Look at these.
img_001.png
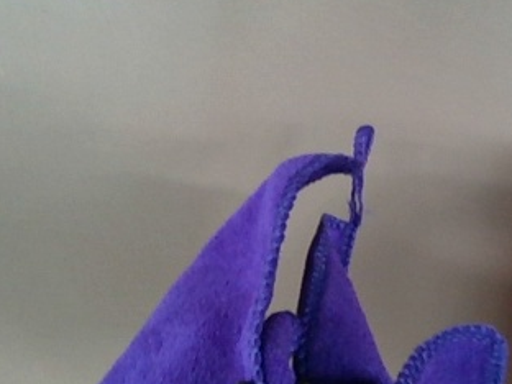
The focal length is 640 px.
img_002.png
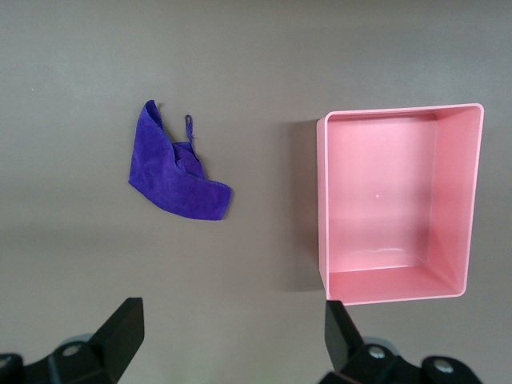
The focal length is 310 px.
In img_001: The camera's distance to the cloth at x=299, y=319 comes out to 7.1 inches.
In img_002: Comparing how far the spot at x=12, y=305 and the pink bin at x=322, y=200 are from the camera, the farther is the spot at x=12, y=305.
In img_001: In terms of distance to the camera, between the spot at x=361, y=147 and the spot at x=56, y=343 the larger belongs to the spot at x=56, y=343.
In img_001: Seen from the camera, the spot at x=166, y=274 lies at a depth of 16.1 inches.
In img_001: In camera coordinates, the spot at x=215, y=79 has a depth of 14.9 inches.
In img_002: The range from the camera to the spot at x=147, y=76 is 20.8 inches.
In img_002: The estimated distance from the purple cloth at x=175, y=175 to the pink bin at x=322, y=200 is 10.1 inches.
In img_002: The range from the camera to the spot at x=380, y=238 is 23.7 inches.
